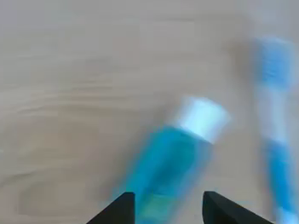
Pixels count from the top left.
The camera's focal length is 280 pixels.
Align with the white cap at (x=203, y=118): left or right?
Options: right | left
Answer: right
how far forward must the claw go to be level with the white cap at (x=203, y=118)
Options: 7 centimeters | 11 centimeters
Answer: 7 centimeters
